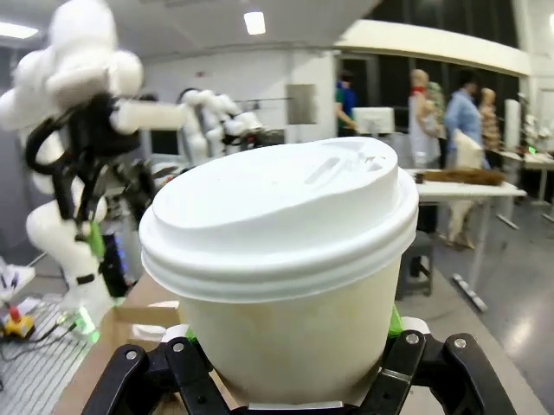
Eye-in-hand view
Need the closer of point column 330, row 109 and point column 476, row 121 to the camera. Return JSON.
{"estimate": "point column 476, row 121"}
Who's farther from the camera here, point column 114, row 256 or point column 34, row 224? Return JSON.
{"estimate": "point column 114, row 256"}
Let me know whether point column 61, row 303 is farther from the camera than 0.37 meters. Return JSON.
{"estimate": true}
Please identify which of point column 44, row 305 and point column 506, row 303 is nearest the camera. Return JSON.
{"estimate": "point column 44, row 305"}
